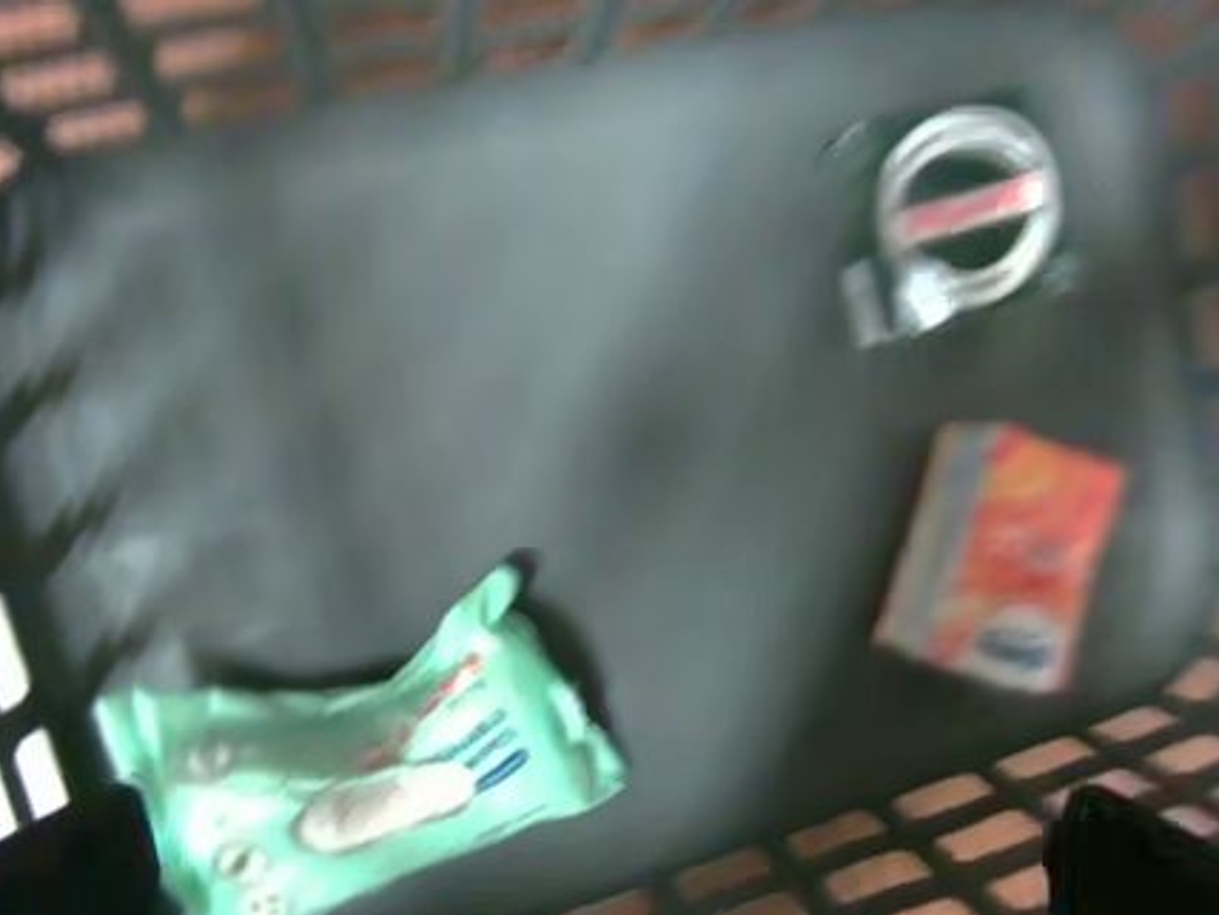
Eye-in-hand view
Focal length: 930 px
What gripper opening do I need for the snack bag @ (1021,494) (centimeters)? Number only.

5.4

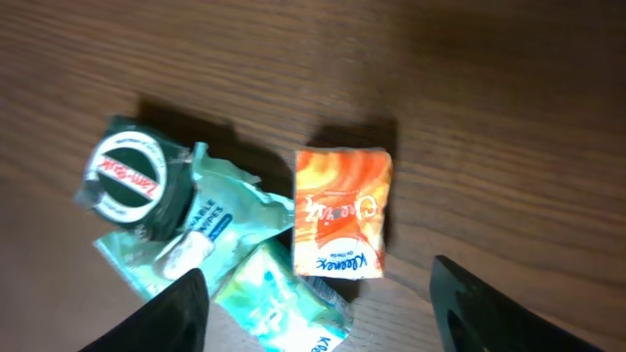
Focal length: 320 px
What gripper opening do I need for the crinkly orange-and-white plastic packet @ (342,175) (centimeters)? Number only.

4.9

